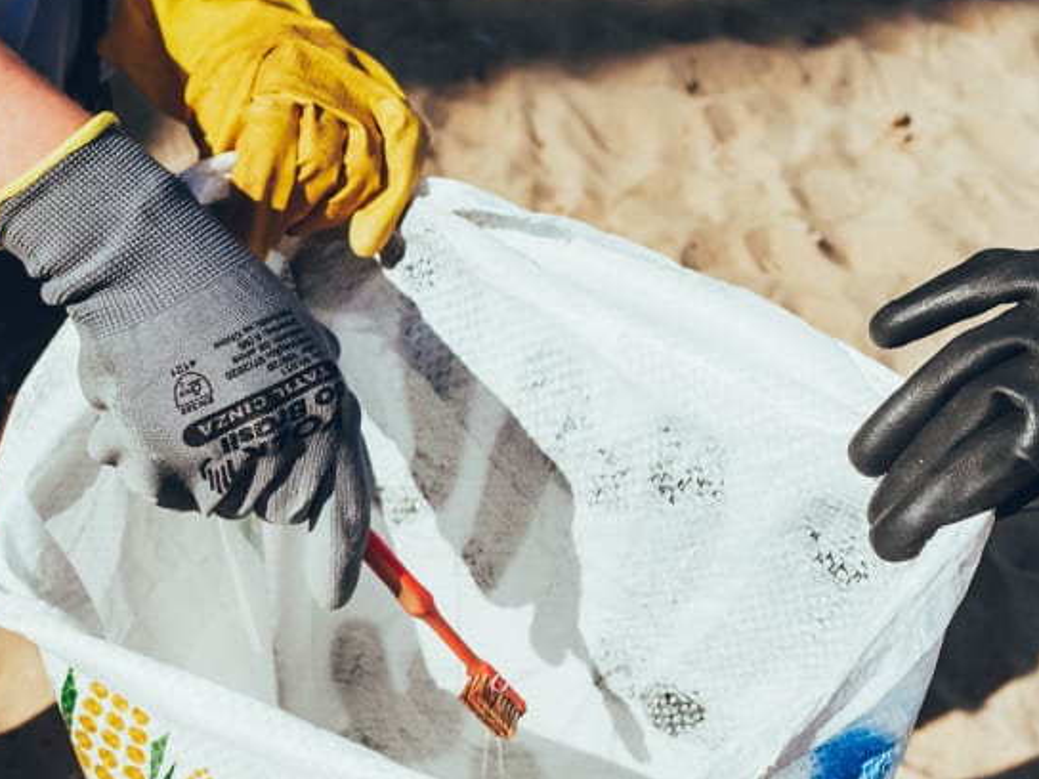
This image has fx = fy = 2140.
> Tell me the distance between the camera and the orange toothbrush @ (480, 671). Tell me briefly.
The orange toothbrush @ (480, 671) sits about 1016 millimeters away.
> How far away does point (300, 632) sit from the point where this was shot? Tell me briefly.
Close to 1112 millimeters.
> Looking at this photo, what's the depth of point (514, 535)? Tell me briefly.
1080 millimeters.
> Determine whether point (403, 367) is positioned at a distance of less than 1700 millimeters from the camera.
Yes
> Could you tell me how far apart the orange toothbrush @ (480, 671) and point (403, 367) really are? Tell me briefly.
I get 152 millimeters.
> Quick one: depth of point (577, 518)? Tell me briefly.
It's about 1059 millimeters away.
